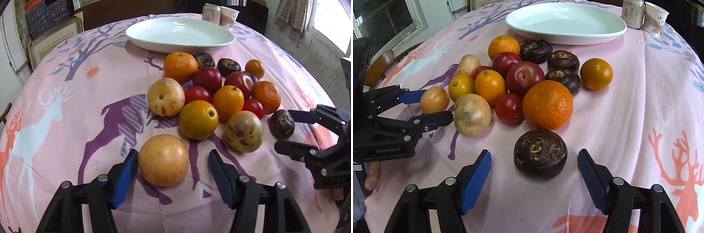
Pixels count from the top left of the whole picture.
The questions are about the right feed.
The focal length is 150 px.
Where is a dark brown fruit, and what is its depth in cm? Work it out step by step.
Position in the image: (540, 153)
Edge pixels: (514, 149), (567, 158)
Apparent span = sqrt((567 - 514)^2 + (158 - 149)^2) = 54 px
Physical span: about 4.2 cm
Distance from the camera = focal length * physical span / apparent span = 150 * 4.2 / 54 = 11.7 cm
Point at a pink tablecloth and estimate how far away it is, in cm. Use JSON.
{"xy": [643, 98], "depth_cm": 14.8}
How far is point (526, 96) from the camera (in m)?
0.13
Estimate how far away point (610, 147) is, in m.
0.12
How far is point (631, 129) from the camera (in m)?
0.13
